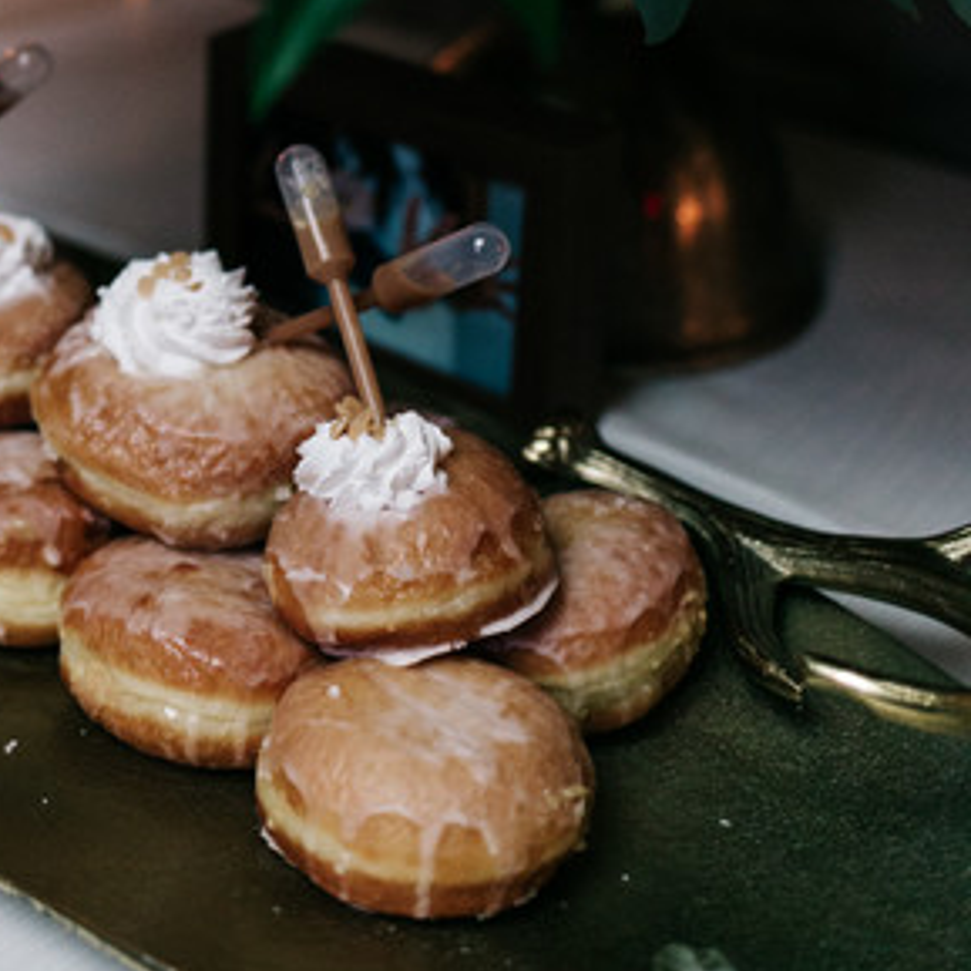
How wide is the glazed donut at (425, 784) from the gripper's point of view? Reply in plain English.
Roughly 8.6 cm.

